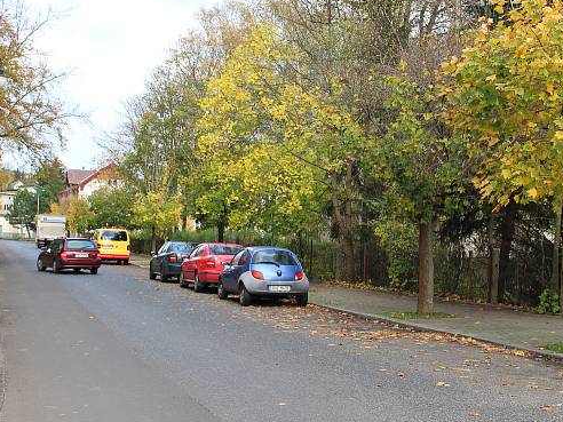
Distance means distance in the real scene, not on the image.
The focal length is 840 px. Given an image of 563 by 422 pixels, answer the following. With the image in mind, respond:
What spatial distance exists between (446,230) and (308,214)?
9.26 meters

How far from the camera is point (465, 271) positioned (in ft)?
74.2

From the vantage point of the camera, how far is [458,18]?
834 inches

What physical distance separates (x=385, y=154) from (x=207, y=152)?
19.2 m

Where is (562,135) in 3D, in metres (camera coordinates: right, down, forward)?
(3.63, -0.97, 10.72)

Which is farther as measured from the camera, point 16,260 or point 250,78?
point 16,260

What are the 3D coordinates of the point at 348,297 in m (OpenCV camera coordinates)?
(1.88, 2.44, 23.59)

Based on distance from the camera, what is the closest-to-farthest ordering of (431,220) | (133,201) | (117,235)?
(431,220) < (117,235) < (133,201)

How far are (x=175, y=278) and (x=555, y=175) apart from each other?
23.1 m

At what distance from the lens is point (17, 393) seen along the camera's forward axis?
30.0ft

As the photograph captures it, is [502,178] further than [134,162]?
No

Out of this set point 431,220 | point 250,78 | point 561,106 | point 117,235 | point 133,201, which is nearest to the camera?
point 561,106

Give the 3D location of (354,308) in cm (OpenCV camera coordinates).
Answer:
(176, 235, 2032)

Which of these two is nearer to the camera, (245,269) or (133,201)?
(245,269)

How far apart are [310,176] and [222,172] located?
5650 mm

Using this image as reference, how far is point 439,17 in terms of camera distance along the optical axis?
25267 mm

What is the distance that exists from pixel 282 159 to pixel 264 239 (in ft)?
37.3

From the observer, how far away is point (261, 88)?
96.8 ft

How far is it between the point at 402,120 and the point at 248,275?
22.3 feet

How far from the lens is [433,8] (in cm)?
2487

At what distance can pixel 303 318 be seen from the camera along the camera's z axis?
718 inches

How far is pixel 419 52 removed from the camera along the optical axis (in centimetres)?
1999

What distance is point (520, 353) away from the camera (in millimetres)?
12689
